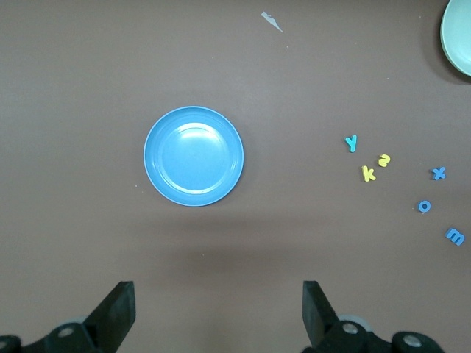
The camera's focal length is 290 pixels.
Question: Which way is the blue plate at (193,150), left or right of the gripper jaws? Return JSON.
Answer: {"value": "left"}

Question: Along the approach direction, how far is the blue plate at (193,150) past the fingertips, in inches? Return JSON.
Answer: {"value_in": 16.6}

